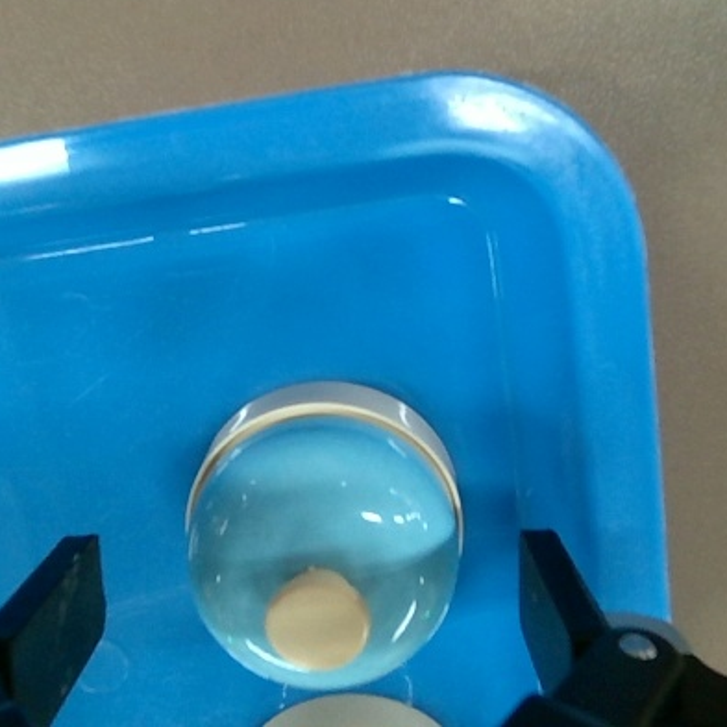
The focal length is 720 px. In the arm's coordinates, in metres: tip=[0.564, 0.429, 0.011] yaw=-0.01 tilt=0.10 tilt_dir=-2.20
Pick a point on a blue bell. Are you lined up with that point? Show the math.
Blue bell: pixel (326, 533)
Going straight down, the gripper lands at: (310, 546)
Error right in the image ≈ 0.006 m
Error up in the image ≈ 0.016 m
Image right, in the arm's axes = (cos(yaw), sin(yaw)) = (cos(-0.01), sin(-0.01)) = (1.000, -0.010)
Image up, in the arm's axes = (-sin(yaw), cos(yaw)) = (0.010, 1.000)
Move = error right × image right + error up × image up = 0.006 × (1.000, -0.010) + 0.016 × (0.010, 1.000) = (0.006, 0.016) m
Goal = tip + move = (0.564, 0.429) + (0.006, 0.016) = (0.570, 0.445) m
Distance to move = √(0.006² + 0.016²) = 0.017 m
Lined up (within 0.02 m)? 0.017 < 0.02, so yes
